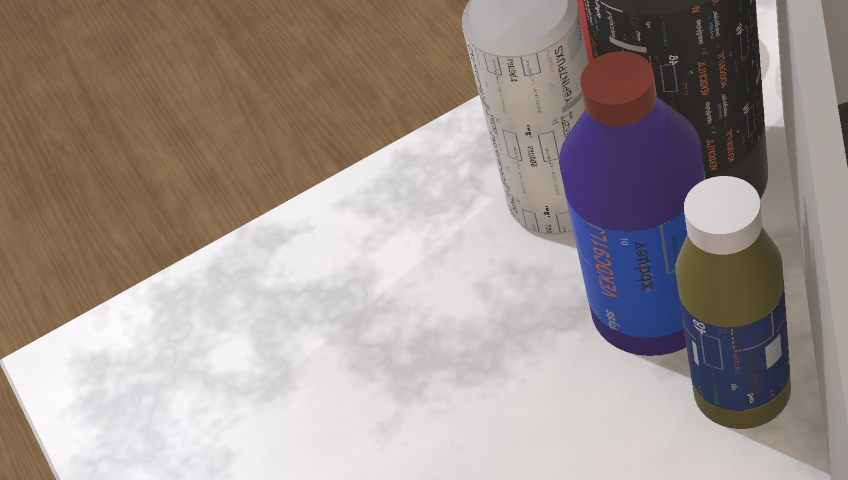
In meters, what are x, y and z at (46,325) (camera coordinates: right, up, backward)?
(-0.423, -0.096, -1.936)

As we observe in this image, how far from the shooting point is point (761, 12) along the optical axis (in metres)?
0.93

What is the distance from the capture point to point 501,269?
2.809 ft

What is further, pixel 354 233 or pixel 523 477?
pixel 354 233

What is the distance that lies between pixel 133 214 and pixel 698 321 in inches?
54.19

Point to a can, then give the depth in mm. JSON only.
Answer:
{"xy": [529, 98], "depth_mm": 783}

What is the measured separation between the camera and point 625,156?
716 millimetres

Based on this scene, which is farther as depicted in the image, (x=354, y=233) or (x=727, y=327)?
(x=354, y=233)

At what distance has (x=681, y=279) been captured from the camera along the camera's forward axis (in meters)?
0.71

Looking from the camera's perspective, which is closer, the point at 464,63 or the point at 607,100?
the point at 607,100

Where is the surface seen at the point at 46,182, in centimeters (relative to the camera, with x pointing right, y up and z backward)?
(-45.5, 6.9, -208.0)

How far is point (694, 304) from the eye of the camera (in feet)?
2.33

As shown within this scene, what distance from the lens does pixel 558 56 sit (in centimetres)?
77.0

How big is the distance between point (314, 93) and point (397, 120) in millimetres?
121

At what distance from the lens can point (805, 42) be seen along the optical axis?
67.8 cm

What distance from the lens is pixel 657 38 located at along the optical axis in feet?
2.44

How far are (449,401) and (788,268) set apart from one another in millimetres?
173

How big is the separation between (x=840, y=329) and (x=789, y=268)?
233 mm
